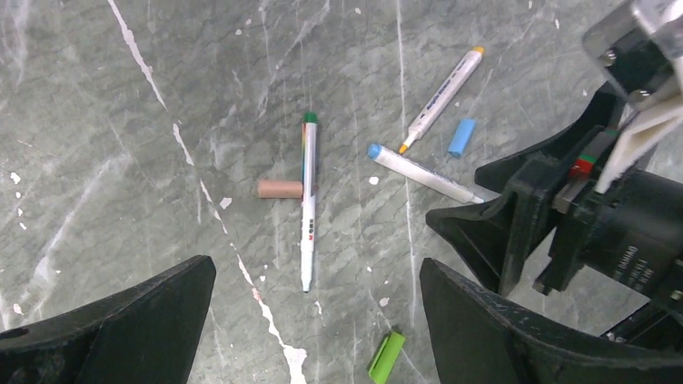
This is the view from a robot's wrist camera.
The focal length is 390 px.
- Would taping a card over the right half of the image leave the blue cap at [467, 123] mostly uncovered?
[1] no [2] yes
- [1]
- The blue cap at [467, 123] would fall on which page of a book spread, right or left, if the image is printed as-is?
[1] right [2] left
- [1]
